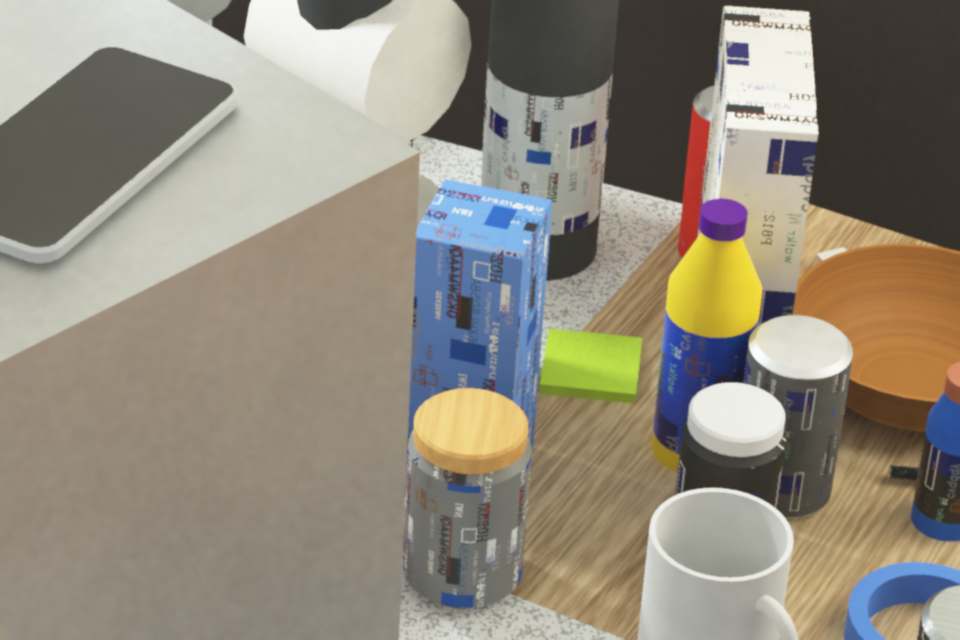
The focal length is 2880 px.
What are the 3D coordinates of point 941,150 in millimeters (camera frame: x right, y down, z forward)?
(388, -142, 2419)

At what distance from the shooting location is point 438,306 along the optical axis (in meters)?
1.788

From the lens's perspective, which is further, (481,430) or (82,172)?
(481,430)

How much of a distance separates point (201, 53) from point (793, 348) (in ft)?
1.927

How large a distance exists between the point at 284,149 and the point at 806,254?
89.6cm

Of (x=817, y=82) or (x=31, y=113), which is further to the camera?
(x=817, y=82)

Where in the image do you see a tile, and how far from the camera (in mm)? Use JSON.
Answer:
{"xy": [591, 365], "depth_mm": 1984}

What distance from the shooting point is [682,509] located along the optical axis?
171.3cm

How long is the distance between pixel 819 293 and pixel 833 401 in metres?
0.201

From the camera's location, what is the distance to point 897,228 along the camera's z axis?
247.7cm

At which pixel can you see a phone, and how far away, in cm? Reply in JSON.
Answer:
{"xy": [97, 145], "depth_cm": 126.9}

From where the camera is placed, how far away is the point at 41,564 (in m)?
1.227

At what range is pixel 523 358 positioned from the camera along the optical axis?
5.969 feet

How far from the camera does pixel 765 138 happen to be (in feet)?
6.005

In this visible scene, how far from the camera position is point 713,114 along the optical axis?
6.499 feet

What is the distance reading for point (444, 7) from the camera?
196.3cm

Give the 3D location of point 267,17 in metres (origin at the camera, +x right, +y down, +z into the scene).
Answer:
(-0.146, -0.208, 1.981)

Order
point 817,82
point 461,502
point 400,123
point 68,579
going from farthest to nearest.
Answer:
point 817,82 → point 400,123 → point 461,502 → point 68,579

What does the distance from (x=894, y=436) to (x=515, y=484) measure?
33.6cm
